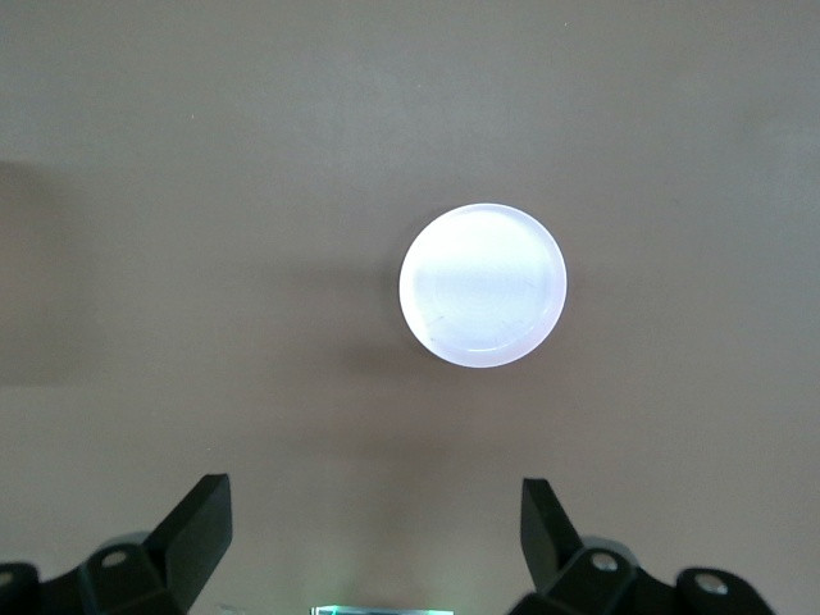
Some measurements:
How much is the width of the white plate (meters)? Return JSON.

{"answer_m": 0.184}

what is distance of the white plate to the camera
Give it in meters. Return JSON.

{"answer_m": 0.562}

